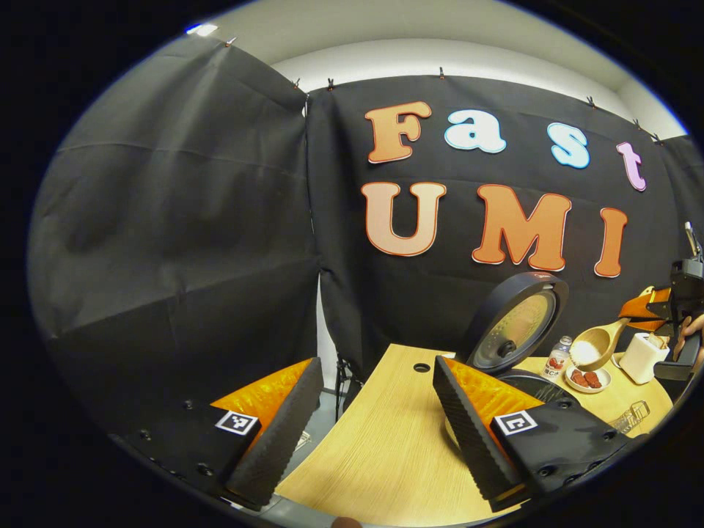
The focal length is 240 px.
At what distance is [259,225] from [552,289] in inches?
30.41

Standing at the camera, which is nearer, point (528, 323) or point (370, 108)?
point (528, 323)

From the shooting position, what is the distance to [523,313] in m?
0.32

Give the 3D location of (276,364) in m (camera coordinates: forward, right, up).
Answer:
(0.761, -0.287, -0.414)

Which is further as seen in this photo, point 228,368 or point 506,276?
point 506,276

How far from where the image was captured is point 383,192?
33.71 inches

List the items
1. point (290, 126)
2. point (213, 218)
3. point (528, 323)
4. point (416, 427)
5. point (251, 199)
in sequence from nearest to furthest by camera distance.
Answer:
point (528, 323) → point (416, 427) → point (213, 218) → point (251, 199) → point (290, 126)

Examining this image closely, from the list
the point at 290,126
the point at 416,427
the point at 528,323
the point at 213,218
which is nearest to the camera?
the point at 528,323

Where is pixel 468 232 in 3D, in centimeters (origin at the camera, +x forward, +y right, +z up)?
(72.8, 40.0, 12.4)

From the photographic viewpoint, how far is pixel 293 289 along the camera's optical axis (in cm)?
84.9

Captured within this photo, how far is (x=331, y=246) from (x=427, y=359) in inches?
25.15

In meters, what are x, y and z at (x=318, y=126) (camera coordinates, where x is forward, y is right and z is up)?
(0.875, -0.165, 0.694)

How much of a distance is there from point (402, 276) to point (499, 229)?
0.42 m

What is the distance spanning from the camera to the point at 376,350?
1.07 m

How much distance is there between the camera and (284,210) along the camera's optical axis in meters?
0.81

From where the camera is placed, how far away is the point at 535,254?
24.39 inches

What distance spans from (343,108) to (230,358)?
3.835 feet

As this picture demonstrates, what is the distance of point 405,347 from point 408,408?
381mm

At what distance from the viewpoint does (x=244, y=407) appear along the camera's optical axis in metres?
0.08

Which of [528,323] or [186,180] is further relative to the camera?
[186,180]

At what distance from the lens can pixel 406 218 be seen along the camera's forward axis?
834 mm

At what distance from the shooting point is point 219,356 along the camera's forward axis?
531 mm

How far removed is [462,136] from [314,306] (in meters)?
0.99
